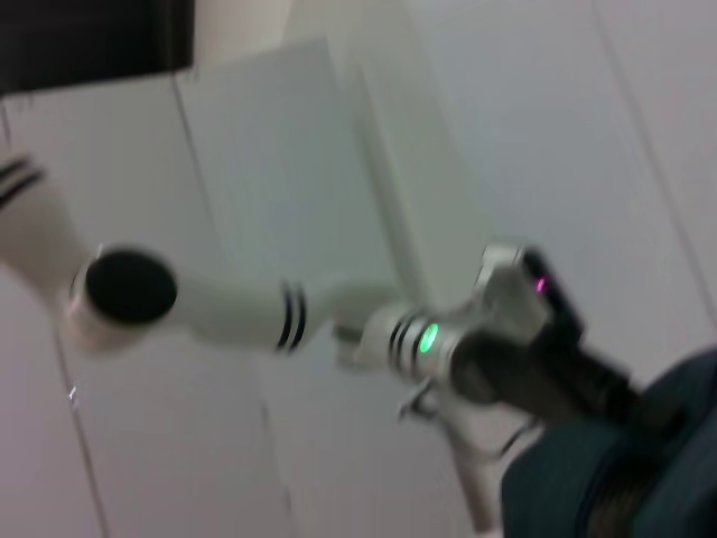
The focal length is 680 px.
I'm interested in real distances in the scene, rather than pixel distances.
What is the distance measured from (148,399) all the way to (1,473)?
294 millimetres

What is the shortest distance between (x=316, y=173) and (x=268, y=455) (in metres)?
0.536

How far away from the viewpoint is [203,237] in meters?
1.293

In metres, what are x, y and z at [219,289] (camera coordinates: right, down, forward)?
(-0.108, 0.014, 0.500)

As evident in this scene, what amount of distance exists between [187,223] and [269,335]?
0.827 metres

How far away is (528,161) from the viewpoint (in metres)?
0.841

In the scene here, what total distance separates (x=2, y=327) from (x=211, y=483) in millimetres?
482

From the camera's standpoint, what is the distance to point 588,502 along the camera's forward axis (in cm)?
26.6

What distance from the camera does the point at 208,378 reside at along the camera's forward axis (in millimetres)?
1257

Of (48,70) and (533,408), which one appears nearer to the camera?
(533,408)

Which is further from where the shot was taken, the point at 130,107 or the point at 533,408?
the point at 130,107

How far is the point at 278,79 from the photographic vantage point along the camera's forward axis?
1.329 m

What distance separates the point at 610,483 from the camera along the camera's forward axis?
27.0 centimetres

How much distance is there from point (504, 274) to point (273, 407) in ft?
2.846

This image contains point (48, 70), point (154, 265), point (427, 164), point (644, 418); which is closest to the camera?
point (644, 418)

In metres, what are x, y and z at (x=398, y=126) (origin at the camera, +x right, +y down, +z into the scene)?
(0.055, -0.248, 1.159)

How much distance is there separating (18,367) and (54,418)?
11.8 cm

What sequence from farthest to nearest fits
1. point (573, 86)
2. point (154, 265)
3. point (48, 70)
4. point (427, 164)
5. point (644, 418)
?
1. point (48, 70)
2. point (427, 164)
3. point (573, 86)
4. point (154, 265)
5. point (644, 418)

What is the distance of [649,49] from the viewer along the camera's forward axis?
63.9 centimetres

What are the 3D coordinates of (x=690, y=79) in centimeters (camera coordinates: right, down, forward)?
(28.8, -17.1, 60.8)

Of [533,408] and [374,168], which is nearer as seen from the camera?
[533,408]

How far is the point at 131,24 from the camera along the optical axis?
12.293 ft

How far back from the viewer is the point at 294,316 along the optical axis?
1.718 feet
